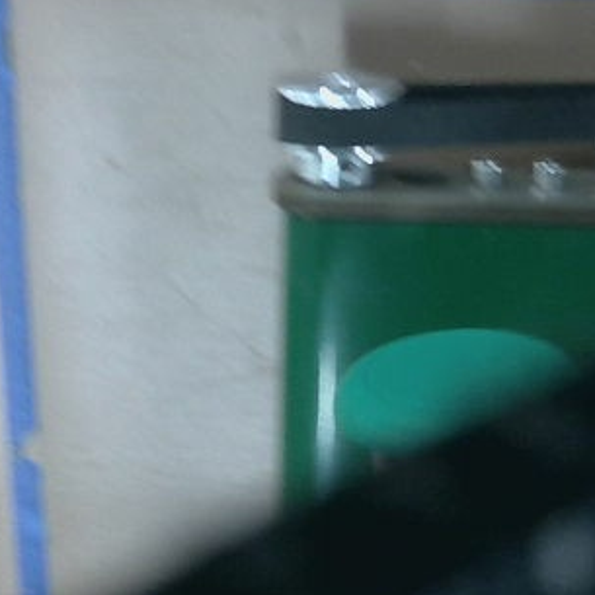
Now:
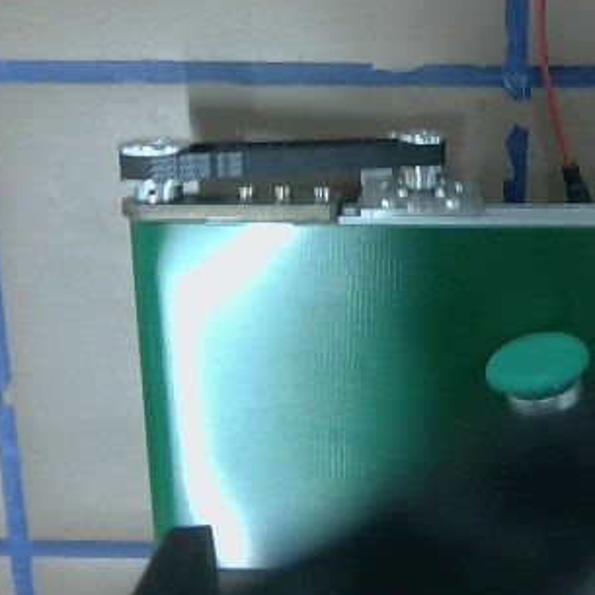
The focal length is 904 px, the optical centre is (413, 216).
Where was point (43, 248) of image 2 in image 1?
[100, 237]
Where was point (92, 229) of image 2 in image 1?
[178, 209]
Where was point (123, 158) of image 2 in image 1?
[285, 109]
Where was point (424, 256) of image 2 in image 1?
out of view
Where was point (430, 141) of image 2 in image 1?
out of view
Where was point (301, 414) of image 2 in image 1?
hidden
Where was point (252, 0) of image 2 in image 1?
out of view
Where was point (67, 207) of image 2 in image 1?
[140, 175]
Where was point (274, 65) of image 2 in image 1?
out of view
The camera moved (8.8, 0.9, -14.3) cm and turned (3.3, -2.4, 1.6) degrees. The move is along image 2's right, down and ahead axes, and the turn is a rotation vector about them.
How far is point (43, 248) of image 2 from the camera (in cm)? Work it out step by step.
Same point in image 1: (100, 237)
Lens distortion: small
Corrected for the turn = (100, 237) rotated by (-3.3, 2.4, -1.6) degrees = (142, 297)
Parallax in x = 142 − 43 = 99 px
Pixels from centre = 142 − 413 = -271 px
Depth = (focal length × move right − pixels from centre × move ahead) / parallax = (904 × 8.8 − (-271) × (-14.3)) / 99 = (7955.2 − 3875.3) / 99 = 4079.9 / 99 = 41.2 cm
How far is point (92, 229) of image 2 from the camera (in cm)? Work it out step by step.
Same point in image 1: (178, 209)
Lens distortion: small
Corrected for the turn = (178, 209) rotated by (-3.3, 2.4, -1.6) degrees = (218, 267)
Parallax in x = 218 − 92 = 126 px
Pixels from centre = 218 − 413 = -195 px
Depth = (focal length × move right − pixels from centre × move ahead) / parallax = (904 × 8.8 − (-195) × (-14.3)) / 126 = (7955.2 − 2788.5) / 126 = 5166.7 / 126 = 41.0 cm
